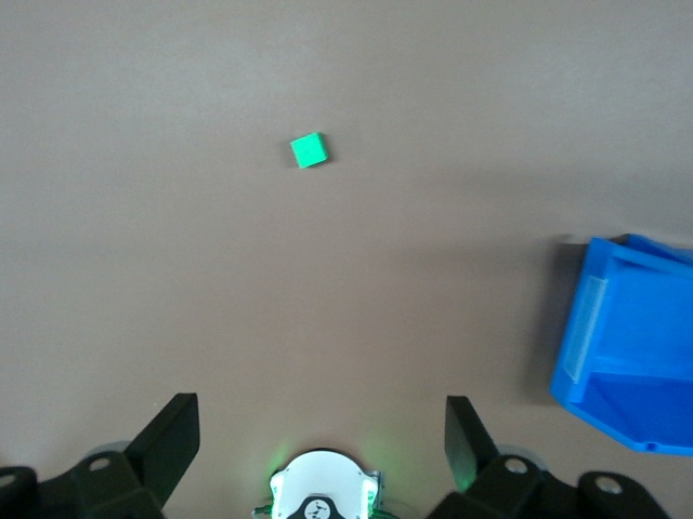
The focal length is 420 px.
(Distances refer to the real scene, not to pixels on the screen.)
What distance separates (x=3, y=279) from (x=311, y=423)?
0.516 m

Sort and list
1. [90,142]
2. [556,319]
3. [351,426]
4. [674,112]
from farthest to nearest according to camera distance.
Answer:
[351,426], [556,319], [90,142], [674,112]

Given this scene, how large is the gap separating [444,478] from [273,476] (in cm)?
29.2

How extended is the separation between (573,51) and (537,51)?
0.042 metres

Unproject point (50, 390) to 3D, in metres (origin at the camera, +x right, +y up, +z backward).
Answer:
(-0.493, -0.209, -0.684)

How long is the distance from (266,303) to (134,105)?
1.035 feet

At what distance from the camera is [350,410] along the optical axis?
669 mm

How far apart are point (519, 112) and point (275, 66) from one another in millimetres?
307

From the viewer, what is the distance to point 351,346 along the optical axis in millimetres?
632

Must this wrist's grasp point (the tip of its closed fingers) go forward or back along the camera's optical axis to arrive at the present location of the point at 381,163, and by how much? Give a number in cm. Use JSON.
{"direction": "forward", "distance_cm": 38.2}

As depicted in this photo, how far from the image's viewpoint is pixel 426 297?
1.974 feet

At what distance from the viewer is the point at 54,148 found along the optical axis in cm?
55.9

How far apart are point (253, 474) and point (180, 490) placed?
14.3cm

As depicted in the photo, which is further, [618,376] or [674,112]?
[618,376]

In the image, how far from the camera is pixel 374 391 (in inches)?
25.82

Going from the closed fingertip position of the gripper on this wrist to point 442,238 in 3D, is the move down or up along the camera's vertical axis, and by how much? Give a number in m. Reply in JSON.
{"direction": "up", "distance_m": 0.097}

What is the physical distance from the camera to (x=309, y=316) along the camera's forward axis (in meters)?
0.620

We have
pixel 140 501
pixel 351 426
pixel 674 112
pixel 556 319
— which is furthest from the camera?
pixel 351 426

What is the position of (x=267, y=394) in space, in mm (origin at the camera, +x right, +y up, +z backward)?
(-130, -207, -667)

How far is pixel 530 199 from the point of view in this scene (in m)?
0.551

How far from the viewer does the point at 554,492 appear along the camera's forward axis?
10.2 centimetres

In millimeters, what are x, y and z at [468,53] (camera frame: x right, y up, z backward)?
(142, 253, -500)

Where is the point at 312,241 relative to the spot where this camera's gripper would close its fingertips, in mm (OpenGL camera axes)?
(-42, 93, -420)

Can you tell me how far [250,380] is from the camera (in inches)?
25.98

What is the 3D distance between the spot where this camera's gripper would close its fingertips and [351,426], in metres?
0.553

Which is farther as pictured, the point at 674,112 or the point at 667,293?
the point at 667,293

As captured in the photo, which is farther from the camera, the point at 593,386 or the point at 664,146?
the point at 593,386
